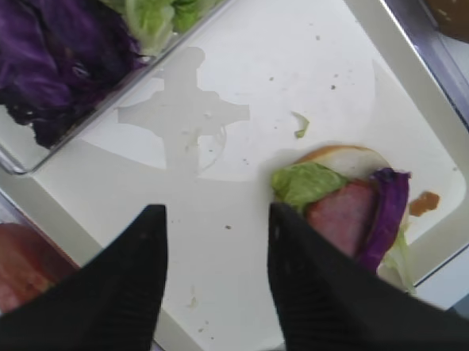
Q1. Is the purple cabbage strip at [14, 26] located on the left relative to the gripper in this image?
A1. yep

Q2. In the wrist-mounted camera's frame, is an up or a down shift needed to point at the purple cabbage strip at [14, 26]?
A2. up

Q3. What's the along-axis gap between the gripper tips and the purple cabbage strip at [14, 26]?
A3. approx. 11.6 centimetres

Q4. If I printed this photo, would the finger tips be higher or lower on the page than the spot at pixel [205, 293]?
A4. higher

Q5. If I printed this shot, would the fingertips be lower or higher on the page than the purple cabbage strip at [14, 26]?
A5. lower

